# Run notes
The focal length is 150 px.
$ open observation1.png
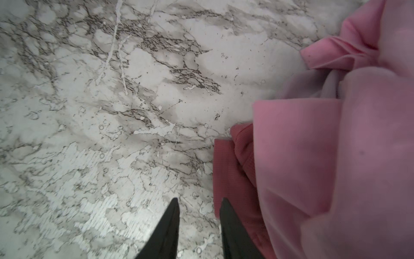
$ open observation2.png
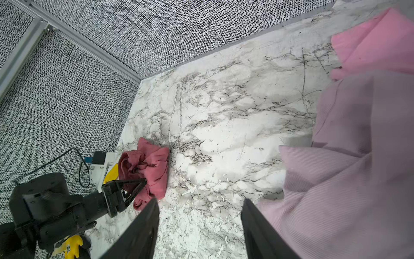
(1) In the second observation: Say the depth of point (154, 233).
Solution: 3.3 inches
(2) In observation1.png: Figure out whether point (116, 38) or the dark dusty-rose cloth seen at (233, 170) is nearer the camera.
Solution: the dark dusty-rose cloth seen at (233, 170)
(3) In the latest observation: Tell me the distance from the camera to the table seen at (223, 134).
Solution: 13.5 inches
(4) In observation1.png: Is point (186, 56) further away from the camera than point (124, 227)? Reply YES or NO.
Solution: YES
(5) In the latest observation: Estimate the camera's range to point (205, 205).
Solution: 12.2 inches
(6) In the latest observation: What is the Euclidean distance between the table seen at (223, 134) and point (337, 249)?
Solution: 9.4 inches
